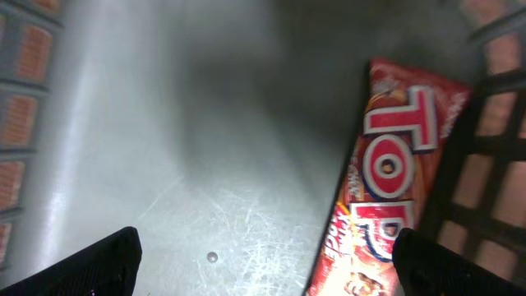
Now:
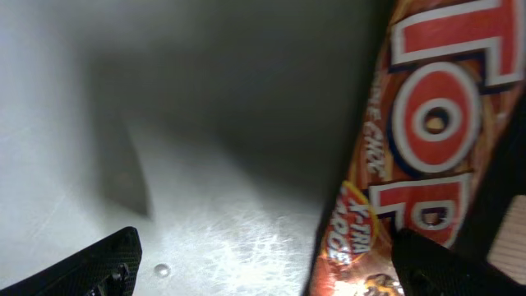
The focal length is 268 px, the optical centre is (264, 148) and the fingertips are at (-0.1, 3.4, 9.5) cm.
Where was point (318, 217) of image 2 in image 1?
[322, 228]
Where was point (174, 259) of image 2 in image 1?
[222, 249]
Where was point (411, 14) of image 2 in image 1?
[374, 108]
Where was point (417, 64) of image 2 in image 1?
[377, 134]
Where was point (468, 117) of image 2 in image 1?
[406, 166]
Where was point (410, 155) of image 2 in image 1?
[374, 185]
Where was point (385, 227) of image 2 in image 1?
[361, 234]
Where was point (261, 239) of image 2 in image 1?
[283, 240]
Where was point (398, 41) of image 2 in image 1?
[367, 122]
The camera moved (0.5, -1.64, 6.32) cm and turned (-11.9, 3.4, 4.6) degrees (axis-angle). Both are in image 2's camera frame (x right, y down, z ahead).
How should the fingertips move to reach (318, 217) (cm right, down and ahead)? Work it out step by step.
In image 1: (322, 228)
Lens distortion: small
With the camera's turn undone = (322, 228) rotated by (11.9, -3.4, -4.6) degrees = (307, 166)
Parallax in y = 166 − 217 = -51 px
Pixels from centre = 166 − 148 = 18 px
Depth = (focal length × move down − pixels from centre × move ahead) ÷ parallax = (268 × (-1.64) − 18 × 6.32) ÷ (-51) = (-439.52 − 113.76) ÷ (-51) = -553.28 ÷ (-51) = 10.8 cm
Right of the camera = (x − centre x) × depth ÷ focal length = (318 − 264) × 10.8 ÷ 268 = 2.2 cm
Down from the camera = (y − centre y) × depth ÷ focal length = (217 − 148) × 10.8 ÷ 268 = 2.8 cm
From the fingertips = (right, down, depth) − fingertips = (2.2, 2.8, 10.8) − (-0.1, 3.4, 9.5) = (2.3, -0.6, 1.3) cm
Between the fingers? maybe
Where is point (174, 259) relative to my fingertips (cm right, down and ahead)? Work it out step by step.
In image 1: (222, 249)
Lens distortion: small
With the camera's turn undone = (222, 249) rotated by (11.9, -3.4, -4.6) degrees = (214, 193)
Parallax in y = 193 − 259 = -66 px
Pixels from centre = 193 − 148 = 45 px
Depth = (focal length × move down − pixels from centre × move ahead) ÷ parallax = (268 × (-1.64) − 45 × 6.32) ÷ (-66) = (-439.52 − 284.4) ÷ (-66) = -723.92 ÷ (-66) = 11.0 cm
Right of the camera = (x − centre x) × depth ÷ focal length = (174 − 264) × 11.0 ÷ 268 = -3.7 cm
Down from the camera = (y − centre y) × depth ÷ focal length = (259 − 148) × 11.0 ÷ 268 = 4.6 cm
From the fingertips = (right, down, depth) − fingertips = (-3.7, 4.6, 11.0) − (-0.1, 3.4, 9.5) = (-3.6, 1.2, 1.5) cm
Between the fingers? maybe
